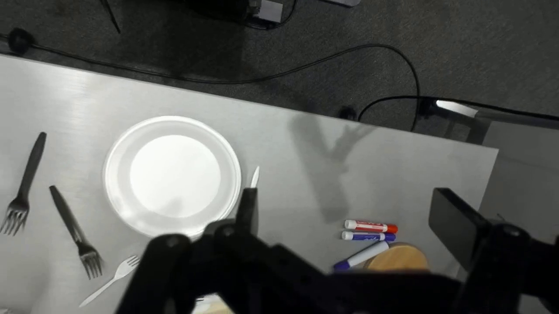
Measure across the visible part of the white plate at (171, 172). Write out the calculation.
Real span ≈ 22.5 cm
Edge pixels: (103, 175), (240, 177)
Span in pixels = √((240 - 103)² + (177 - 175)²) = 137 px
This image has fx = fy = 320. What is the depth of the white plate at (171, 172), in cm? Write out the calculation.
Distance from the camera = focal length × real span / span in pixels = 320 × 22.5 / 137 = 52.6 cm
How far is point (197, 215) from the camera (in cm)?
58.8
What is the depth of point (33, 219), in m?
0.535
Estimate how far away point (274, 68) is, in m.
1.303
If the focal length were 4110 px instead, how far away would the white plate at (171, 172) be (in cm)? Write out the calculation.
Distance from the camera = focal length × real span / span in pixels = 4110 × 22.5 / 137 = 675.0 cm
